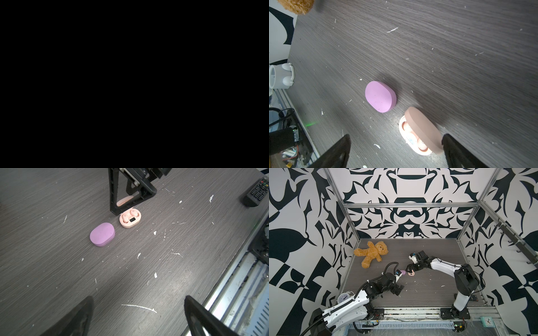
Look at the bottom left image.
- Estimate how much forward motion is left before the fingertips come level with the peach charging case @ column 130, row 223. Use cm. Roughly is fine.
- 18 cm.
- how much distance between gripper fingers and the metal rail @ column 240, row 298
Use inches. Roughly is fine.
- 11 in.
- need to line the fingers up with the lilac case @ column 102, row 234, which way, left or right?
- Left.
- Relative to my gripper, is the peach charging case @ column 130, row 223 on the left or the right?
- Left.
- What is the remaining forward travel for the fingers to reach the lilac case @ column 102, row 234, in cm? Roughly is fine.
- 15 cm.
